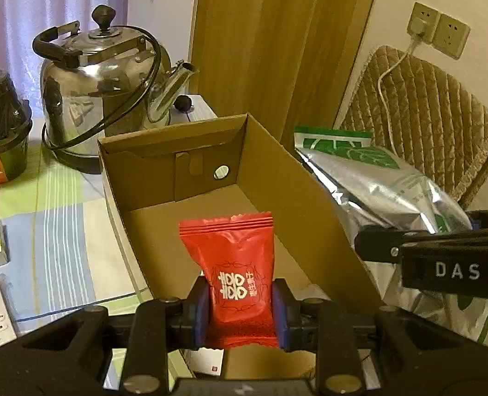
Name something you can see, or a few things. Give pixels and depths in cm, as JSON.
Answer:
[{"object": "open cardboard box", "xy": [296, 194], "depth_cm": 42.0}, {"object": "red sachet", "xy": [234, 272], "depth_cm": 15.1}]

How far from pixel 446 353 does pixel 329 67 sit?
94.4cm

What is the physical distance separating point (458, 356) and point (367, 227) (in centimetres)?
13.6

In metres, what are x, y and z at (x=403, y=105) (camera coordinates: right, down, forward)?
(0.384, -0.226, 0.750)

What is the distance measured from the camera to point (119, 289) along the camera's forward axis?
385mm

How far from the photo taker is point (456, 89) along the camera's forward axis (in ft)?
2.046

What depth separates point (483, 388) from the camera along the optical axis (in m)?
0.048

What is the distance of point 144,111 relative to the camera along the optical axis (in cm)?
49.3

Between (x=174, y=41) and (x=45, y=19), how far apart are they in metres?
0.814

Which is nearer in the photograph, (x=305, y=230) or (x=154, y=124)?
(x=305, y=230)

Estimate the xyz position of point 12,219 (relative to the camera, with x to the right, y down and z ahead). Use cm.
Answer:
(-33.8, 3.1, 42.3)

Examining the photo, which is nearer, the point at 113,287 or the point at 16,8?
the point at 113,287

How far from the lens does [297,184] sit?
1.352 ft

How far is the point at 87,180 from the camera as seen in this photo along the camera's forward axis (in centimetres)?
51.1

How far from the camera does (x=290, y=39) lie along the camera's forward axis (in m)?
0.778

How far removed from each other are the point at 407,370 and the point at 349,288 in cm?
33.0

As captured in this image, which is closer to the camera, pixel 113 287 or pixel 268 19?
pixel 113 287

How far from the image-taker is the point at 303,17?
75.1 centimetres
